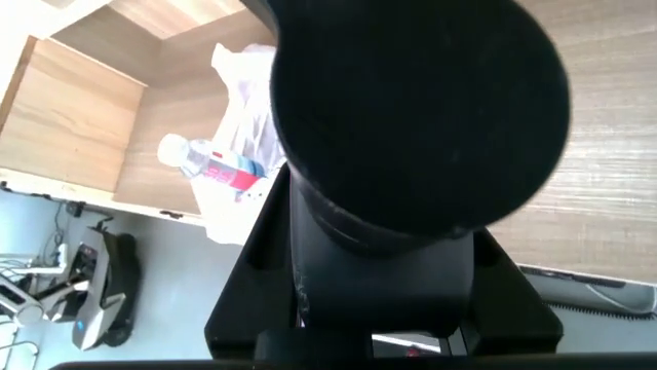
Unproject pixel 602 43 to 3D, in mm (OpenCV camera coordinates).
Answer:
(276, -139, 328)

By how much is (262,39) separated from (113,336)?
1.788m

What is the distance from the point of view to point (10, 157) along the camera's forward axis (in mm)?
713

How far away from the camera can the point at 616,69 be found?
316 mm

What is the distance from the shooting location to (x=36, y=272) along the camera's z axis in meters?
2.264

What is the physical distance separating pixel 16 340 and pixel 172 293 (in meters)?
1.459

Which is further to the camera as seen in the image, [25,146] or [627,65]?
[25,146]

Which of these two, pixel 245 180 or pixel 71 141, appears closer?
pixel 245 180

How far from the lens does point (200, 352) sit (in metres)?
1.481

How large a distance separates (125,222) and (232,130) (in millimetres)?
1869

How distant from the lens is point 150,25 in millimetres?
832

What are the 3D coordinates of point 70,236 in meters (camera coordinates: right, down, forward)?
(-1.815, 0.386, 2.332)

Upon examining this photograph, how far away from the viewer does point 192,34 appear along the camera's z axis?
829mm

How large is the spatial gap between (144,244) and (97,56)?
1413mm

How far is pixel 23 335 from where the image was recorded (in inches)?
86.85

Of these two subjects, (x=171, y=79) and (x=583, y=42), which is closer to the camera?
(x=583, y=42)

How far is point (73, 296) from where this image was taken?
1.729m

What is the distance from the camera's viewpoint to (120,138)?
0.868 metres

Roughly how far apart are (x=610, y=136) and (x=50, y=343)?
9.418 feet

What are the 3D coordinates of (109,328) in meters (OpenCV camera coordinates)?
(-1.105, 0.743, 1.673)

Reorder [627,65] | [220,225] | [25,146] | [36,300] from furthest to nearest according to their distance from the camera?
[36,300] > [25,146] > [220,225] > [627,65]

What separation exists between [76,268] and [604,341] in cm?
227.0

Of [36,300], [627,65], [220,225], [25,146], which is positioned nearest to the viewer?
[627,65]
